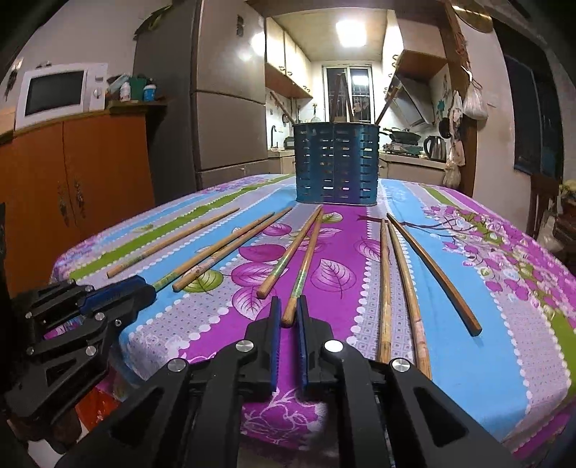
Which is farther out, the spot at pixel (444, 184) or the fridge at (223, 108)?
spot at pixel (444, 184)
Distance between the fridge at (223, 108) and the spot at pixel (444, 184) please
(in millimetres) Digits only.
1412
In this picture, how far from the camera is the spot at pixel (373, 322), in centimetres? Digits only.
12
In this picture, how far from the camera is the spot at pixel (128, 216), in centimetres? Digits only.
77
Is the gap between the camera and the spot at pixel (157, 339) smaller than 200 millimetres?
Yes
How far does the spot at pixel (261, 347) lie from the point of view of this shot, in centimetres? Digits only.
8
